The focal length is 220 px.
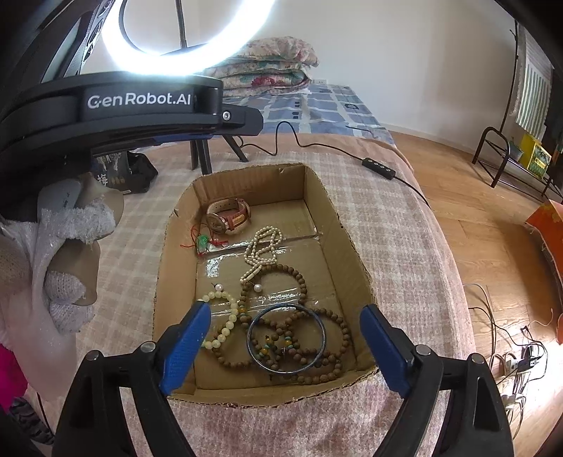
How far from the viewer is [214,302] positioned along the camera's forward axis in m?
0.22

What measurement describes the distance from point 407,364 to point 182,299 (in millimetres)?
202

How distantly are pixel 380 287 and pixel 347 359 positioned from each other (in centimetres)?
9.4

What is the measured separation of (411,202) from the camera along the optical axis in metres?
0.31

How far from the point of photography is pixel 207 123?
0.219 feet

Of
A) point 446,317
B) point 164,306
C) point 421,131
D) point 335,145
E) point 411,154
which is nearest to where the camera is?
point 164,306

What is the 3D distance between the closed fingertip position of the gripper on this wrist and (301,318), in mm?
79

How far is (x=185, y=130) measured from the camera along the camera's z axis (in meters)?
0.07

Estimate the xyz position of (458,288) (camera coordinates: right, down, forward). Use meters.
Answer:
(0.243, 0.062, 0.223)

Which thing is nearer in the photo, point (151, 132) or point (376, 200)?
point (151, 132)

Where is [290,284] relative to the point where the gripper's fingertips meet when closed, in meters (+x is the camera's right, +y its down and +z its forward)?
(0.007, 0.007, 0.101)

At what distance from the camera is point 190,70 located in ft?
0.70

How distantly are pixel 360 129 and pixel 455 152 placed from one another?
1398 mm

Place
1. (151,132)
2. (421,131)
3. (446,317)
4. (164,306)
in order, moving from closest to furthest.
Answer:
(151,132) < (164,306) < (446,317) < (421,131)

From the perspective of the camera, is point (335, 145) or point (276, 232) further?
point (335, 145)

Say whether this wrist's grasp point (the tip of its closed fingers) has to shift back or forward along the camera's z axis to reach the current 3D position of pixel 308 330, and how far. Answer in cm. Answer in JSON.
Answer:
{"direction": "forward", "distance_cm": 6.3}

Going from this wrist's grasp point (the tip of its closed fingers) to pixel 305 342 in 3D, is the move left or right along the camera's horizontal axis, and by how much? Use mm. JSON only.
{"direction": "right", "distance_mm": 20}

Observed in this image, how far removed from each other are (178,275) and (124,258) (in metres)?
0.15

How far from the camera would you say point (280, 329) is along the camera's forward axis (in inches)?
7.20

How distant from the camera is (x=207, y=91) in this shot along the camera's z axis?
0.199 feet

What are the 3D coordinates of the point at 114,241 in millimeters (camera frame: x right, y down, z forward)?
(-292, -5, 292)

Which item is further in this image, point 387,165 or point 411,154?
point 411,154

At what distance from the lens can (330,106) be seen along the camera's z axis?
2.449 ft

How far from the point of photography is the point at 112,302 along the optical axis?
220 millimetres

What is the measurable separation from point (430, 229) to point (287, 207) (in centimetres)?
21.9

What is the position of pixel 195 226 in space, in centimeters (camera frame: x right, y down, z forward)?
(-11.8, -2.3, 27.4)

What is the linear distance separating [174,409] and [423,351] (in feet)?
0.72
